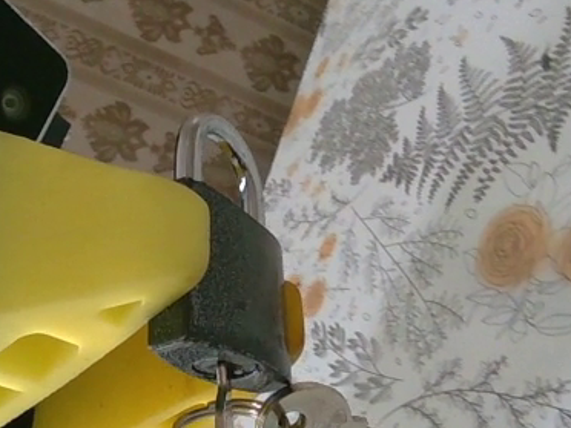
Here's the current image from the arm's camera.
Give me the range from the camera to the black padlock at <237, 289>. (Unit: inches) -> Approx. 4in
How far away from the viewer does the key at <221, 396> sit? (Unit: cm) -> Approx. 10cm
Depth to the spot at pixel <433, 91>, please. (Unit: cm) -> Approx. 39cm
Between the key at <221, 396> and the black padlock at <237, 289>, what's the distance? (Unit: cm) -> Approx. 2cm
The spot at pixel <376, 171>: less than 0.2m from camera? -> No
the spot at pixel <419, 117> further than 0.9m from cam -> No
